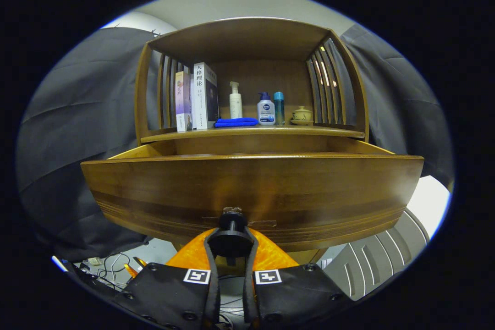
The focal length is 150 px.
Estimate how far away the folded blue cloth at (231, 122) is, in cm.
47.4
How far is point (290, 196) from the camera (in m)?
0.147
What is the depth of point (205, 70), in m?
0.375
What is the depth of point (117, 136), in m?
0.671
